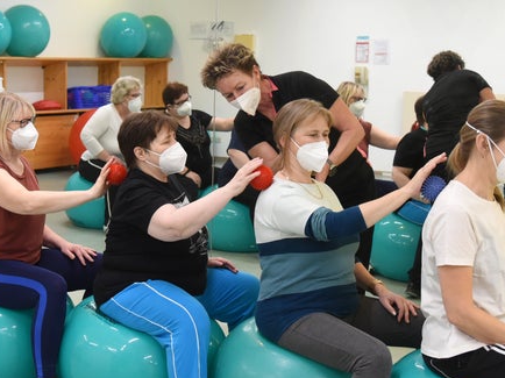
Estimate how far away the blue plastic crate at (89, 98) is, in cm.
553.9
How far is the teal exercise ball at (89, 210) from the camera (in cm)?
608.6
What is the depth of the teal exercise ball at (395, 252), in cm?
502.7
